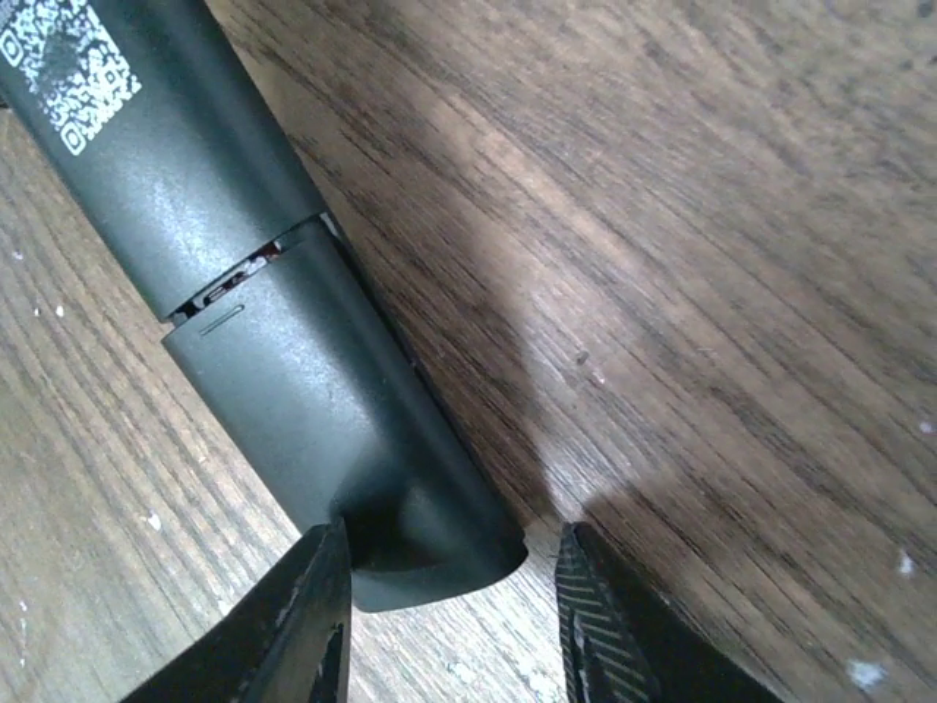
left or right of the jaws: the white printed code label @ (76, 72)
Left
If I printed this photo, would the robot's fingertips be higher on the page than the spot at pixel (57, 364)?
No
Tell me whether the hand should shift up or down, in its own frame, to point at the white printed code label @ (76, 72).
Up
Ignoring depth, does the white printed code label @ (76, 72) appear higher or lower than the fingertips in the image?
Higher
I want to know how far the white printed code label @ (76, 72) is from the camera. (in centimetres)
About 8.0 centimeters
